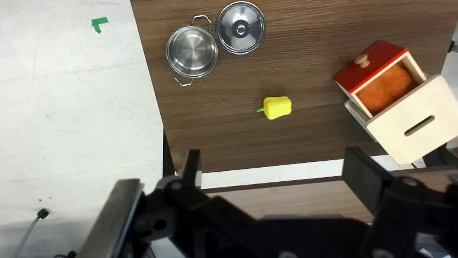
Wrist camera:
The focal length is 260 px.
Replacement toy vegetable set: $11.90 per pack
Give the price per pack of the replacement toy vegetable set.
$11.90 per pack
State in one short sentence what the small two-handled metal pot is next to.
The pot is next to a round metal lid with a dark knob.
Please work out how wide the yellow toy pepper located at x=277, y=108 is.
4.9 cm
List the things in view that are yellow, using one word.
Pepper
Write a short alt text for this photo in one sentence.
A robot gripper hovers over a wooden surface with a toy pepper, a small metal pot, a round lid and a small box with an open drawer.
